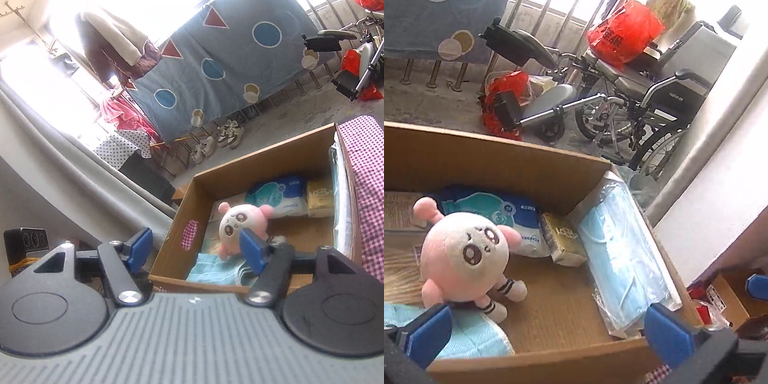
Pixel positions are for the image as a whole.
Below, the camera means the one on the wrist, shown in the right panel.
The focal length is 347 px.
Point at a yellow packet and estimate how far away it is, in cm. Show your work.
Position in the image: (564, 237)
Opposite edges: (553, 215), (572, 266)
Span in pixels = √((572 − 553)² + (266 − 215)²) = 54 px
Actual span ≈ 7.8 cm
Distance from the camera = focal length × actual span ÷ span in pixels = 347 × 7.8 ÷ 54 = 50.1 cm
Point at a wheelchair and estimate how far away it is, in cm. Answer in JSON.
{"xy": [638, 96], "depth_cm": 122.0}
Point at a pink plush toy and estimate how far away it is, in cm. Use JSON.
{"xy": [464, 256], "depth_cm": 32.0}
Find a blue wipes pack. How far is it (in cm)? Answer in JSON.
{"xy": [494, 205], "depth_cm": 44.6}
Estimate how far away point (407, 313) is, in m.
0.312
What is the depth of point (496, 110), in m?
1.133
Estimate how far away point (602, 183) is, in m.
0.512
